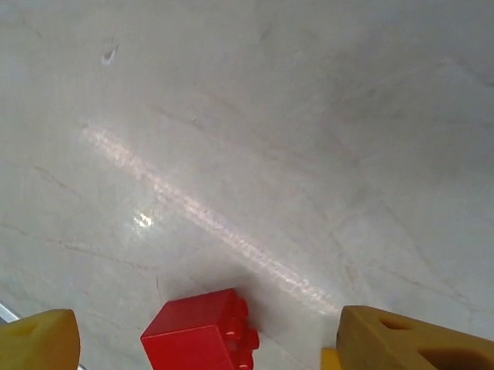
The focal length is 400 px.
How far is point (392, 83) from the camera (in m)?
0.152
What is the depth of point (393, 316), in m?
0.083
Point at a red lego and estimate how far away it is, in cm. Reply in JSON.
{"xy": [199, 342], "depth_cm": 16.8}
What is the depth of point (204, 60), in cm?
17.2
